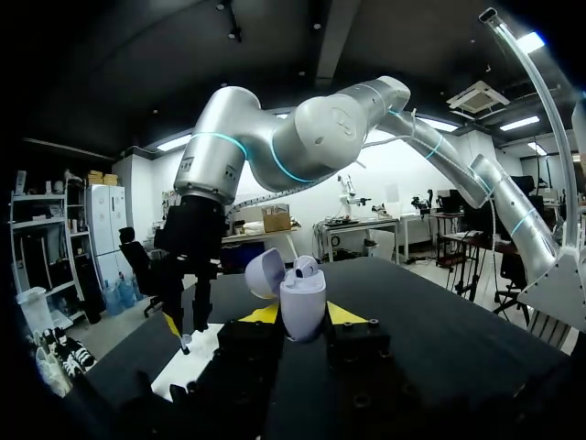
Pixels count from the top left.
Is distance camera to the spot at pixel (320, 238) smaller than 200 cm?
No
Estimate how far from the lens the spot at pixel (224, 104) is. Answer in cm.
Approx. 21.6 cm
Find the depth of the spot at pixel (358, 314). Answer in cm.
Approx. 32.4 cm
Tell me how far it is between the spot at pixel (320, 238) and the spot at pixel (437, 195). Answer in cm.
Approx. 250.8 cm
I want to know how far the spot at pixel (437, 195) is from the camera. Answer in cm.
Approx. 310.8 cm
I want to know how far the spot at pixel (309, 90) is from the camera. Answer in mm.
Approx. 2592 mm
